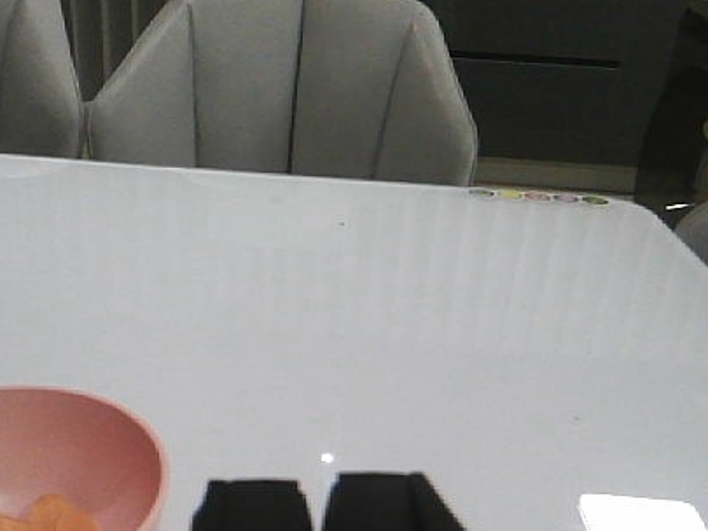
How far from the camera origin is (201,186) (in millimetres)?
822

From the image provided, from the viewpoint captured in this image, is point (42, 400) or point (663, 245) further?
point (663, 245)

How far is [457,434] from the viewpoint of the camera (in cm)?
47.1

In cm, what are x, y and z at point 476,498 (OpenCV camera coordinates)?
(5.9, 11.4, 41.9)

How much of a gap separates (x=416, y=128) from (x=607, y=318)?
49.7 cm

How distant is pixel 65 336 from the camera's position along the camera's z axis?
0.53 m

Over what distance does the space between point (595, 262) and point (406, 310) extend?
7.85 inches

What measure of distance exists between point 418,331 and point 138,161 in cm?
60.1

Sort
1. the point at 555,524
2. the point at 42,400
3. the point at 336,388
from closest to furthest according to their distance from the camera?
the point at 42,400 < the point at 555,524 < the point at 336,388

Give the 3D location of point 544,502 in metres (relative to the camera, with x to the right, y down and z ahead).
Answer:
(0.093, 0.116, 0.424)

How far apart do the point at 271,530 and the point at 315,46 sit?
108.3 centimetres

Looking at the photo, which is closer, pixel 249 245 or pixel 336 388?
pixel 336 388

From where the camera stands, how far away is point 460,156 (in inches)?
40.36

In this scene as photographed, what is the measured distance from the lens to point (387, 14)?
111.4 centimetres

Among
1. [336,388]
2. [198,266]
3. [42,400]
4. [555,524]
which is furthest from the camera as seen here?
[198,266]

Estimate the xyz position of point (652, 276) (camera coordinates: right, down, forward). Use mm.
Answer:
(237, 10, 707)

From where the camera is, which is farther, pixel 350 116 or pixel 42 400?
pixel 350 116

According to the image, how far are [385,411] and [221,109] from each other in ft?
2.38

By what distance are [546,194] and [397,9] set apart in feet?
1.22

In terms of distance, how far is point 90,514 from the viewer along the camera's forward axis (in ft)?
1.18

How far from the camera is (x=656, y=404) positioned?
0.52 m

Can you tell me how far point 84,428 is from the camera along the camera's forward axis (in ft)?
1.20

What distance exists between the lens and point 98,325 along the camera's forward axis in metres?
0.55
